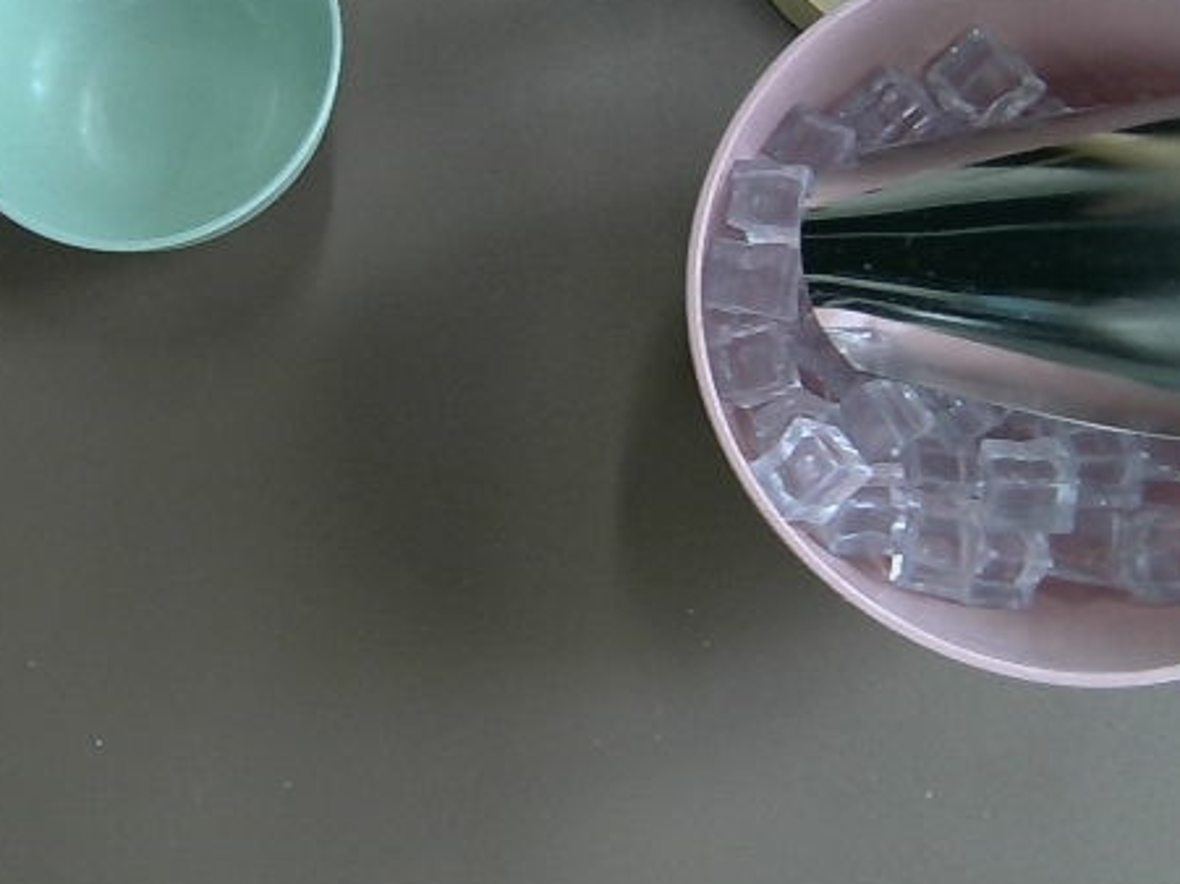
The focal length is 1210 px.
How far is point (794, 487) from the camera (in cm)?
34.3
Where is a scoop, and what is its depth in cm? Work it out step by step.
Pixel: (1081, 265)
Opposite edges: (1050, 118), (1050, 414)
Apparent span = 414 − 118 = 296 px
Actual span ≈ 8.2 cm
Distance = focal length × actual span / apparent span = 1210 × 8.2 / 296 = 33.5 cm
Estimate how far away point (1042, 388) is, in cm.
33.1
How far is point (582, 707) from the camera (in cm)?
40.5
